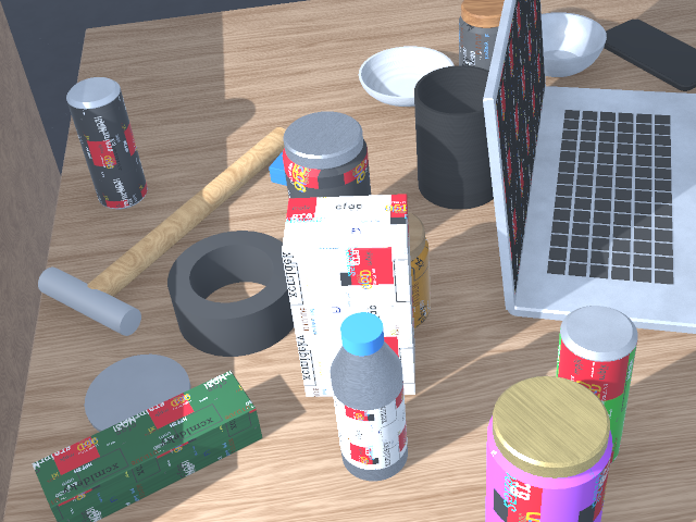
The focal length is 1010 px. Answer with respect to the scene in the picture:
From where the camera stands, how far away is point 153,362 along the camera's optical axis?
88.9cm

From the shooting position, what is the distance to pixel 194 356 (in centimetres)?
89.6

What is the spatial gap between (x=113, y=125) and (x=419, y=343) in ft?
1.23

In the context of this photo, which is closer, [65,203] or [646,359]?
[646,359]

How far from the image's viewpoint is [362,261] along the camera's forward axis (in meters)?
0.74

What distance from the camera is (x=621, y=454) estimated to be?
78.3 cm

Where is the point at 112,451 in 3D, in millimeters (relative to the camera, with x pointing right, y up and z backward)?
(-181, -147, -774)

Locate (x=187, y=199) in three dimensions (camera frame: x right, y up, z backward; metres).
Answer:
(-0.170, 0.065, -1.063)

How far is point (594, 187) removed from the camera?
1005mm

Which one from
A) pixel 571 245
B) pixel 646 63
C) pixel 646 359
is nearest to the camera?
pixel 646 359

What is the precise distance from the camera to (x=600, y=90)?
112.8cm

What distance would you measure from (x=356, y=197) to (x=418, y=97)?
22.6 centimetres

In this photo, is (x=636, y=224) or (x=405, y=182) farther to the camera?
(x=405, y=182)

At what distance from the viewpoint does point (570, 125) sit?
1.08m

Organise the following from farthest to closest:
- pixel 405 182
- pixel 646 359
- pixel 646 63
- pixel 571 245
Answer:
pixel 646 63
pixel 405 182
pixel 571 245
pixel 646 359

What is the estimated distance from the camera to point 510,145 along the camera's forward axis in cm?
84.5

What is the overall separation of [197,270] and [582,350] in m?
0.38

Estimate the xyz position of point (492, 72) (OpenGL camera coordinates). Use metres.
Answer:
(0.111, 0.146, -0.776)

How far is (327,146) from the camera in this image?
0.86 meters

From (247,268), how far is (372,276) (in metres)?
0.23

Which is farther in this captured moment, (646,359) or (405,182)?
(405,182)

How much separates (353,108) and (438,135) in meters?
0.23

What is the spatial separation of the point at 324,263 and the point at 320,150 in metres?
0.15
